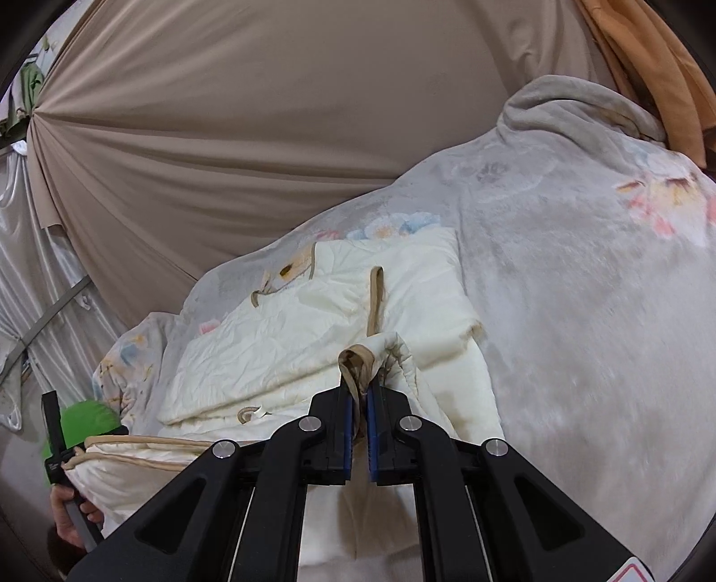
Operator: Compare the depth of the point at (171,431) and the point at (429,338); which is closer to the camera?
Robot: the point at (429,338)
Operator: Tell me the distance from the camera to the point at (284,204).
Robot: roughly 59.2 cm
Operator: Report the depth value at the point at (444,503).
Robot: roughly 4.7 cm
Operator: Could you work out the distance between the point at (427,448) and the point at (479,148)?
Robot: roughly 56.4 cm
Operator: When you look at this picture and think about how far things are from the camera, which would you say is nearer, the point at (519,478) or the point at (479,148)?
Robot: the point at (519,478)
